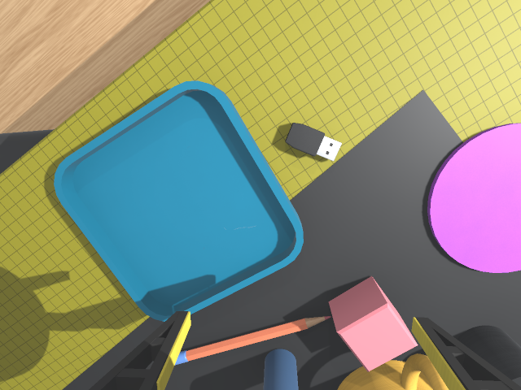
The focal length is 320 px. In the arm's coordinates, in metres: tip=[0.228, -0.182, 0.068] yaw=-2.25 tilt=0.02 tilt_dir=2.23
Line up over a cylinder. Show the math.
Cylinder: pixel (495, 349)
Spot straight below the gripper: (289, 230)
Offset right in the picture ≈ 0.132 m
Offset up in the picture ≈ -0.072 m
Picture right, in the arm's axes = (cos(yaw), sin(yaw)) = (cos(-2.25), sin(-2.25)) = (-0.628, -0.778)
Picture up, in the arm's axes = (-sin(yaw), cos(yaw)) = (0.778, -0.628)
Move = offset right * picture right + offset up * picture up = 0.132 * (-0.628, -0.778) + (-0.072) * (0.778, -0.628) = (-0.139, -0.057) m
Target = tip + move = (0.228, -0.182) + (-0.139, -0.057) = (0.089, -0.239) m
Distance to move = sqrt((-0.139)^2 + (-0.057)^2) = 0.150 m
Lined up before moving (within 0.02 m)? 0.150 >= 0.02, so no
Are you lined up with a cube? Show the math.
Cube: pixel (370, 324)
Spot straight below the gripper: (289, 230)
Offset right in the picture ≈ 0.048 m
Offset up in the picture ≈ -0.046 m
Picture right, in the arm's axes = (cos(yaw), sin(yaw)) = (cos(-2.25), sin(-2.25)) = (-0.628, -0.778)
Picture up, in the arm's axes = (-sin(yaw), cos(yaw)) = (0.778, -0.628)
Move = offset right * picture right + offset up * picture up = 0.048 * (-0.628, -0.778) + (-0.046) * (0.778, -0.628) = (-0.066, -0.008) m
Target = tip + move = (0.228, -0.182) + (-0.066, -0.008) = (0.162, -0.190) m
Distance to move = sqrt((-0.066)^2 + (-0.008)^2) = 0.066 m
Lined up (within 0.02 m)? 0.066 >= 0.02, so no
